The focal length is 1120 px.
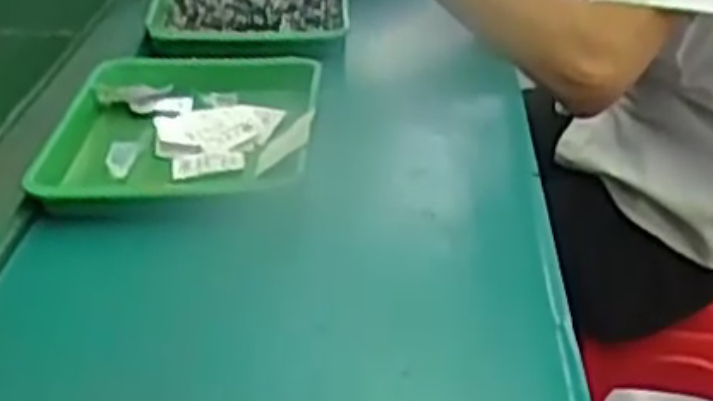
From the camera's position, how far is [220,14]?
0.97m

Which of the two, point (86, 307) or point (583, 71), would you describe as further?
point (583, 71)

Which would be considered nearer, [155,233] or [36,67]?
[155,233]

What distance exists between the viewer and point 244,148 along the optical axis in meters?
0.74

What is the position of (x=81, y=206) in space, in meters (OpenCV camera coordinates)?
(-0.158, 0.003, 0.663)

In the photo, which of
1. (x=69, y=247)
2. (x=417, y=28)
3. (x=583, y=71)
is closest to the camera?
(x=69, y=247)

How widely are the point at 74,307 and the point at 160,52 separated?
29.7 cm

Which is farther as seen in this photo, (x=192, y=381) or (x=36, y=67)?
(x=36, y=67)

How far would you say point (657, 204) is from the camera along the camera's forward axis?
1.07m

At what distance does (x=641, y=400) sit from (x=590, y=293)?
0.49 meters

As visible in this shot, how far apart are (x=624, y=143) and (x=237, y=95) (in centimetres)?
49.8

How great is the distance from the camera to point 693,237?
3.609 ft

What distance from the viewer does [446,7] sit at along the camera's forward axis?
0.95 meters

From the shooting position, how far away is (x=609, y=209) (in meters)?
1.17

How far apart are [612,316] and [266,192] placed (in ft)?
2.02

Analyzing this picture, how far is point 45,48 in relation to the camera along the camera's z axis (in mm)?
975

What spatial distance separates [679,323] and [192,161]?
669 mm

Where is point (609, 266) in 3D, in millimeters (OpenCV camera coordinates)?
(264, 69, 1156)

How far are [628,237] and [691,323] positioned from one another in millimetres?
130

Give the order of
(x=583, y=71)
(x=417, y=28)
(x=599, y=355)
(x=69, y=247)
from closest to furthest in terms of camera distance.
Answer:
(x=69, y=247) < (x=583, y=71) < (x=417, y=28) < (x=599, y=355)

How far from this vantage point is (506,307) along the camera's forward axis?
0.66 metres

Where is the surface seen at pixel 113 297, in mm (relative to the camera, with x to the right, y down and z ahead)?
(-136, 54, 646)

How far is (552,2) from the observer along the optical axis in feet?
2.95
